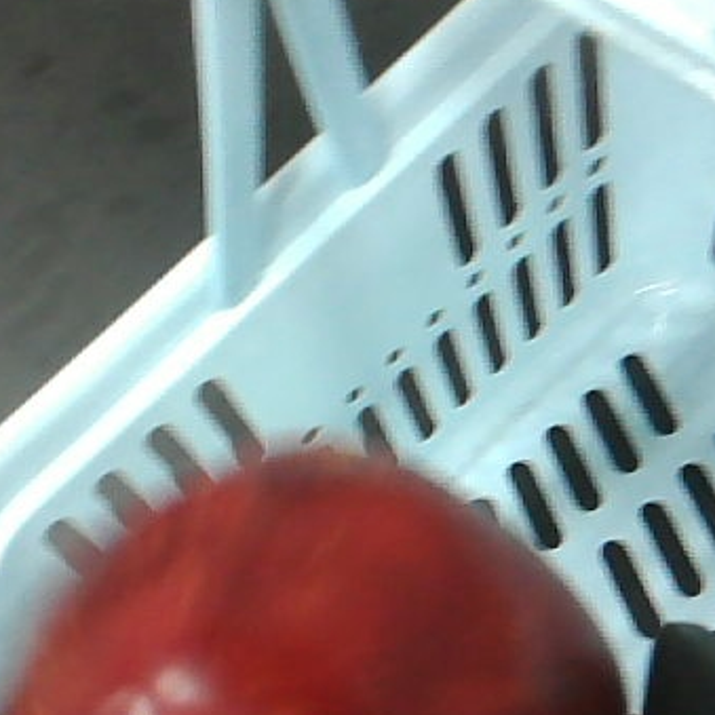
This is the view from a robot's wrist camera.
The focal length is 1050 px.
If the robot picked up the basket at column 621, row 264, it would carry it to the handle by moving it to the left in the frame.
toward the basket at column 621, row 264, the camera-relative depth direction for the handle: farther
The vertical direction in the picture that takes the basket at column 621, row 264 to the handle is up.
